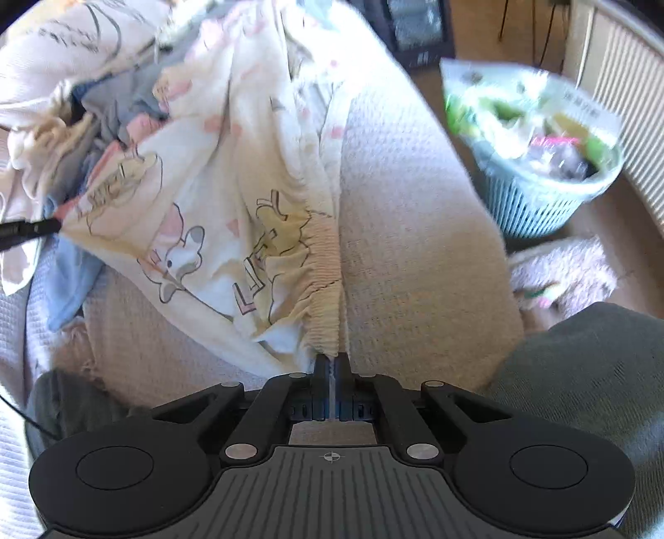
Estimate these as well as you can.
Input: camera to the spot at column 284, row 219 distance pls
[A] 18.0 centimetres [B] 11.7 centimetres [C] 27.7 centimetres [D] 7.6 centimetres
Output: A
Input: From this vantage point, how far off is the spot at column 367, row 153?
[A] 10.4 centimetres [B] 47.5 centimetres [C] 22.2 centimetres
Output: C
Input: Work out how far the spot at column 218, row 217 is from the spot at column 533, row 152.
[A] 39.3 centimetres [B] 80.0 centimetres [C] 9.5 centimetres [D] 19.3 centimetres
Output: A
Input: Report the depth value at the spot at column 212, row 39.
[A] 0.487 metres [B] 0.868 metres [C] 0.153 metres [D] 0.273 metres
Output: D
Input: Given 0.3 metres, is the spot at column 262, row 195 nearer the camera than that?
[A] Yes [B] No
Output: A
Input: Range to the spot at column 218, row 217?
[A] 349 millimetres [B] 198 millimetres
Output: B
